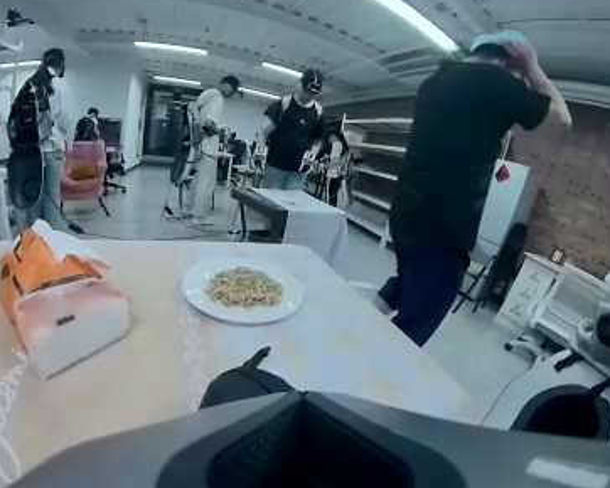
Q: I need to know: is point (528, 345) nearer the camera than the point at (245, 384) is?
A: no
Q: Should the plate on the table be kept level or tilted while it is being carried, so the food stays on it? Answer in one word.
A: Level
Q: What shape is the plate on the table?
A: The plate is round.
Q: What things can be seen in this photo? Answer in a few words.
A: Table, plate of food, tissue pack, people, shelves, chairs
